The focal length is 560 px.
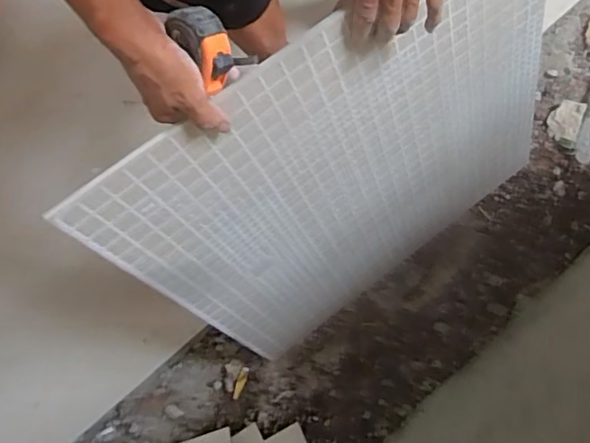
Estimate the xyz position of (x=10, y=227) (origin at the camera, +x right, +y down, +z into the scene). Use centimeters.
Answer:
(-50.3, 0.7, 103.9)

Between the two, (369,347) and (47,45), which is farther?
(47,45)

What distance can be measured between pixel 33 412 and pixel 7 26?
2.378 ft

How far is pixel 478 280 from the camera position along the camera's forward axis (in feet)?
3.227

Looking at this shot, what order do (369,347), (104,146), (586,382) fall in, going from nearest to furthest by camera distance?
(586,382) < (369,347) < (104,146)

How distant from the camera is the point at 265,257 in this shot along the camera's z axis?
0.724 metres

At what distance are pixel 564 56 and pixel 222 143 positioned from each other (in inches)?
33.38

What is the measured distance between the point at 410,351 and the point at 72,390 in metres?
0.562

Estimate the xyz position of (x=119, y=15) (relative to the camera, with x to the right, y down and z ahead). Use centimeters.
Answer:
(-12.9, -15.2, 41.1)

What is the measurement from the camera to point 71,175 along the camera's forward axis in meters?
1.050

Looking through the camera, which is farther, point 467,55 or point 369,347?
point 369,347

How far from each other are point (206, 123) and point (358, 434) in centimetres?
64.5

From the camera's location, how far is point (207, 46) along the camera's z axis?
1.486 feet

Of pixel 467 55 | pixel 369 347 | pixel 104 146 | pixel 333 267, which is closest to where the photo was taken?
pixel 467 55

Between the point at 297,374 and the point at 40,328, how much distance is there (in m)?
0.446

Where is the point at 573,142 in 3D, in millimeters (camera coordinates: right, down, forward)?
(520, -147, 997)

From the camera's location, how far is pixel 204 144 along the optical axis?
527 mm

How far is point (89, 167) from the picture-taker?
104.8cm

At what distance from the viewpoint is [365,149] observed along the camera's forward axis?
2.218ft

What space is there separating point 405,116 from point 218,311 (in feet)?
1.145

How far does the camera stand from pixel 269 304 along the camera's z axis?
82.9 cm

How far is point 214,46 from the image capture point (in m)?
0.457

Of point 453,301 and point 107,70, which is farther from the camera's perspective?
point 107,70
